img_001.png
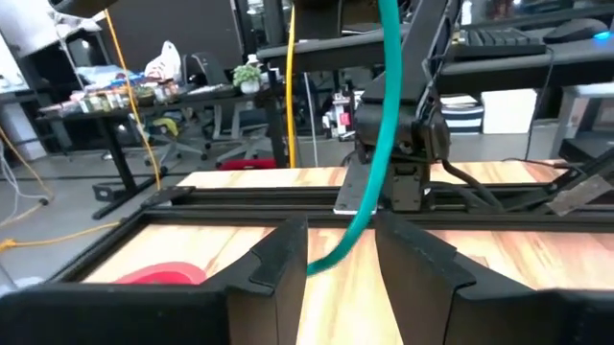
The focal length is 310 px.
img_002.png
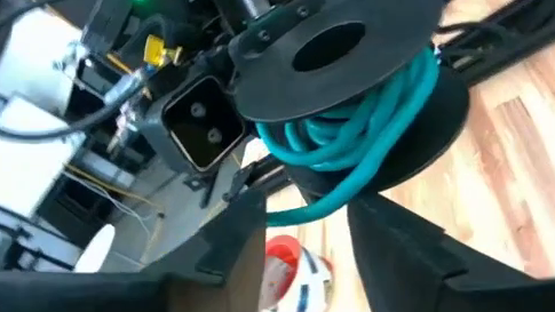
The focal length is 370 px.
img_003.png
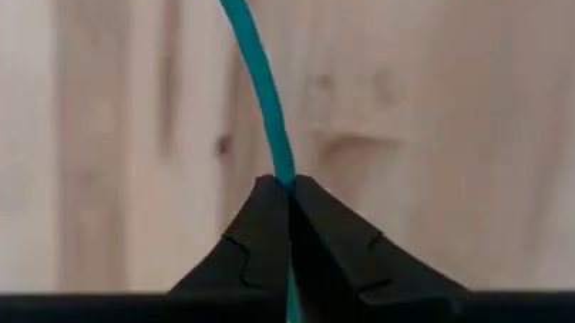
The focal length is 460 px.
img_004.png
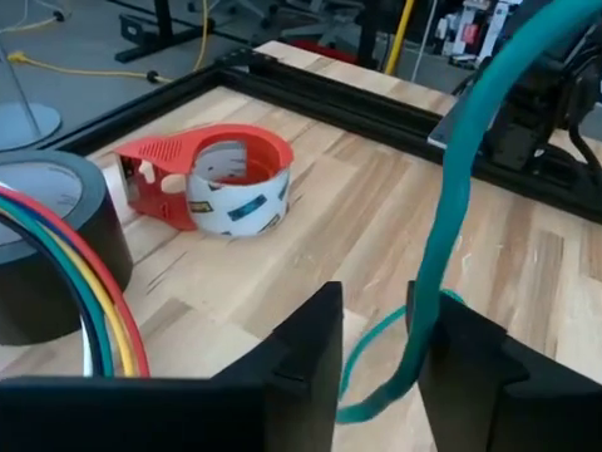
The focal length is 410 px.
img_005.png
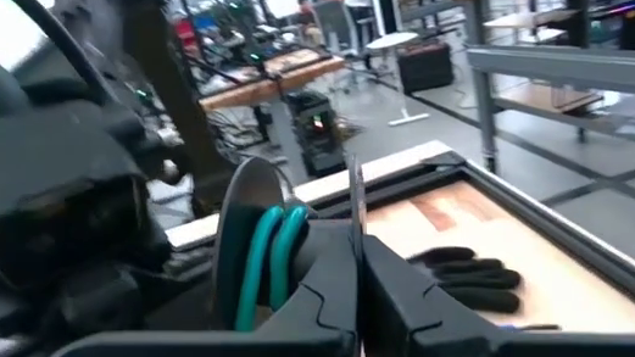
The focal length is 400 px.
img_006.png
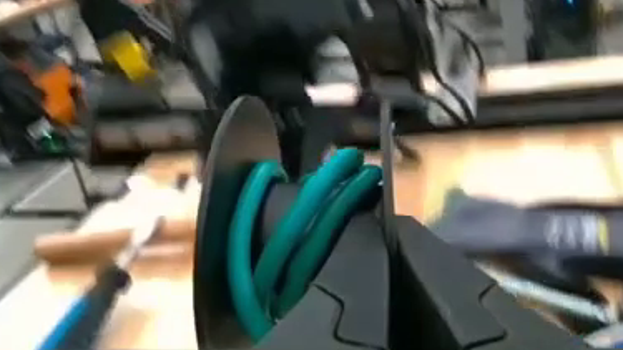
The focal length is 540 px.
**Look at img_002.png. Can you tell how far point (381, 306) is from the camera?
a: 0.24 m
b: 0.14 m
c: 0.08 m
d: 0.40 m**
c: 0.08 m

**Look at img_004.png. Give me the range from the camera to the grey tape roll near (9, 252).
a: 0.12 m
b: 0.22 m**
b: 0.22 m

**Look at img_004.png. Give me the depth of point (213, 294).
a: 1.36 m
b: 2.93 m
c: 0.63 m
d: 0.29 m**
d: 0.29 m

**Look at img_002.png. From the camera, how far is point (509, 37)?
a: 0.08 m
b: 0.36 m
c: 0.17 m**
b: 0.36 m

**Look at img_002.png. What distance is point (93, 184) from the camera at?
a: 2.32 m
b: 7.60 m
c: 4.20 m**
c: 4.20 m

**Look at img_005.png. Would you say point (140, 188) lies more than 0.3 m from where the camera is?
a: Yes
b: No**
b: No

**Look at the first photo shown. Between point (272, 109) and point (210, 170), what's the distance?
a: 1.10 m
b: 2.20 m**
a: 1.10 m

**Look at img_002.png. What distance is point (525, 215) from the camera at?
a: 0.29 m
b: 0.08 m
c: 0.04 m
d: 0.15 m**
a: 0.29 m

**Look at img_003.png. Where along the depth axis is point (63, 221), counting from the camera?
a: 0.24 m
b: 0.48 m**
a: 0.24 m

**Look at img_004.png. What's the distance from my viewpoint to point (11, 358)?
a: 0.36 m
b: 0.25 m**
b: 0.25 m

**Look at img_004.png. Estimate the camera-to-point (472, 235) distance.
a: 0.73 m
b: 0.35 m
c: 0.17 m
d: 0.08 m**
b: 0.35 m

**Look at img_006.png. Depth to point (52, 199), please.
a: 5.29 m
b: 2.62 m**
b: 2.62 m

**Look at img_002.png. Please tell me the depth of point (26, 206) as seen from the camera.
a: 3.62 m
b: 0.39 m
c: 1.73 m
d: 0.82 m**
a: 3.62 m

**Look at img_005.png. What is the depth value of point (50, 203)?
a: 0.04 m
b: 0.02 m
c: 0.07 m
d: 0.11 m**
d: 0.11 m

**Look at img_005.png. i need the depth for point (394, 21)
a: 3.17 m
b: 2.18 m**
a: 3.17 m

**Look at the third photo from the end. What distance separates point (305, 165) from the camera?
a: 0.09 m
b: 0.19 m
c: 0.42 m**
c: 0.42 m

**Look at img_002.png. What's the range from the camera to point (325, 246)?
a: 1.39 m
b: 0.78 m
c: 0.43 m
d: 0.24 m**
c: 0.43 m

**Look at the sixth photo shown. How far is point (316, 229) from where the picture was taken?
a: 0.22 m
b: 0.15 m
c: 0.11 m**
c: 0.11 m

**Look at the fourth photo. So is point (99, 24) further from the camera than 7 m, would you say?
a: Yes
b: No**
b: No

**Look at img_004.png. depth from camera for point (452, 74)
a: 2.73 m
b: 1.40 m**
a: 2.73 m

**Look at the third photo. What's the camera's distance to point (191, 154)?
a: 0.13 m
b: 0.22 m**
b: 0.22 m

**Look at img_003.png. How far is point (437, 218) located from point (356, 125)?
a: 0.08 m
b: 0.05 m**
b: 0.05 m

